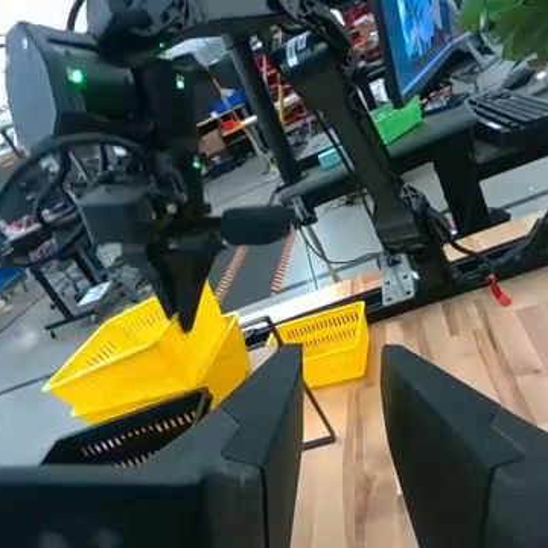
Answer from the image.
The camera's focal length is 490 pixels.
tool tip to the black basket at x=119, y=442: 37.4 cm
